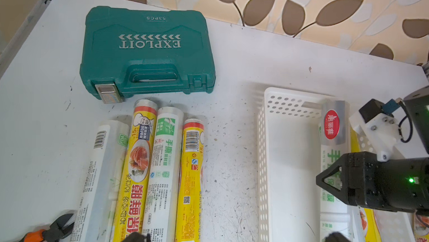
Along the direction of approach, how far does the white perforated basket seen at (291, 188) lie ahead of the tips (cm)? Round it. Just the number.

23

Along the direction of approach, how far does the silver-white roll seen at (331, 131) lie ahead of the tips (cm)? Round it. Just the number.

23

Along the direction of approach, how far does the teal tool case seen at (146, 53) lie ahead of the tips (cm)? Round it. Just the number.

34

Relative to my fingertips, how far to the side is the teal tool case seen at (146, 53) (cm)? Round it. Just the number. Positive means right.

-18

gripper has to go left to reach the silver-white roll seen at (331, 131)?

no

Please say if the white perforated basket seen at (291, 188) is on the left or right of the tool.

right

